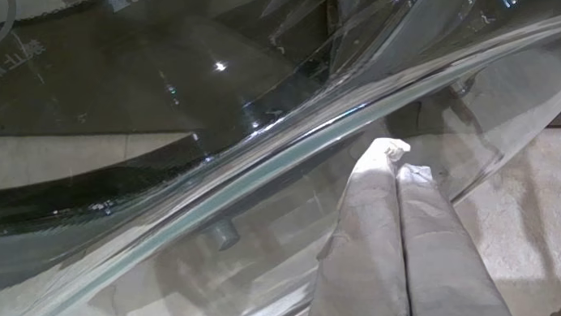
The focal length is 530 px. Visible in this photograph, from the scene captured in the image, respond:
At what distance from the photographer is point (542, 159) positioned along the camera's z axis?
73.1 centimetres

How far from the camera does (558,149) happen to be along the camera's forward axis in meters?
0.73

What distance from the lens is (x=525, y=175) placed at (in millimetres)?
725

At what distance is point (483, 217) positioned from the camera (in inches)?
27.91

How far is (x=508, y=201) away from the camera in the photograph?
71.3cm

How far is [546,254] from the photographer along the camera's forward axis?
2.231ft
